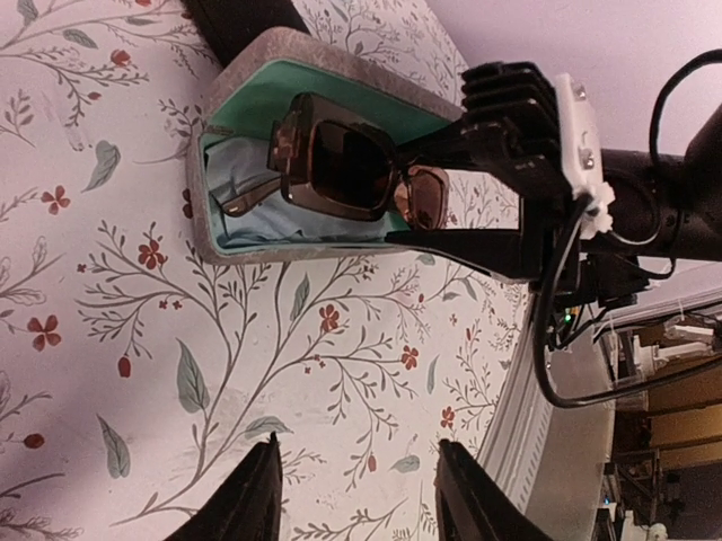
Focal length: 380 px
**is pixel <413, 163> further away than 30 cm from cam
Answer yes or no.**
no

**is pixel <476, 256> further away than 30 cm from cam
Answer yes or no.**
no

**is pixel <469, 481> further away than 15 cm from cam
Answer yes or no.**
no

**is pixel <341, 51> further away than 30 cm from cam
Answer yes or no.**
no

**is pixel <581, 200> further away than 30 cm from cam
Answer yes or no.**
no

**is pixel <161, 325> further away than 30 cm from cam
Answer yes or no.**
no

